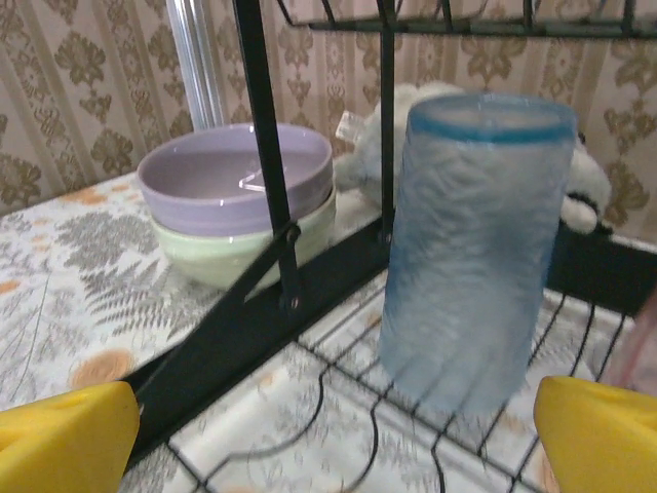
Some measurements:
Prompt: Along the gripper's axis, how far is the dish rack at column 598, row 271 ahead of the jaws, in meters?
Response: The dish rack at column 598, row 271 is 0.157 m ahead.

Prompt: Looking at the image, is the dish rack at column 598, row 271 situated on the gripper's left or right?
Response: Looks like right.

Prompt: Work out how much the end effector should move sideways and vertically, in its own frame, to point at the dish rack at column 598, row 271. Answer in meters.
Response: Shift 0.174 m right and 0.053 m down.

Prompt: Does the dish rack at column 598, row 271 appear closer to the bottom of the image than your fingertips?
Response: No.

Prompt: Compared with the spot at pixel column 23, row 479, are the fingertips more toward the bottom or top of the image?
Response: The fingertips are nearer the top of the image than the spot at pixel column 23, row 479.

